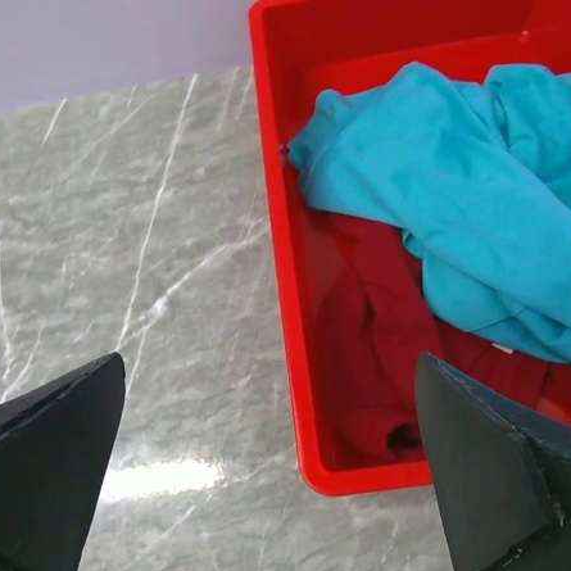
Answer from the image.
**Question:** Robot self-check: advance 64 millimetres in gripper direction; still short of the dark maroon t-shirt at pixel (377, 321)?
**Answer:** Yes.

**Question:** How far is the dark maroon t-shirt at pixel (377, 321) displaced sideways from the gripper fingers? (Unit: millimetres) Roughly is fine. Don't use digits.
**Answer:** Right: seventy-four millimetres.

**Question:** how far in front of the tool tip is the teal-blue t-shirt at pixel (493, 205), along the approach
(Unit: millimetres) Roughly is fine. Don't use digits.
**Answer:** Two hundred sixteen millimetres.

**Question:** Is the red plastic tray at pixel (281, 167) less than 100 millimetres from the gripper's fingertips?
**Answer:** No.

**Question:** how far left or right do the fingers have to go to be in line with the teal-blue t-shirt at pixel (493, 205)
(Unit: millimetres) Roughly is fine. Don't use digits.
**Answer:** Right: one hundred fifty-eight millimetres.

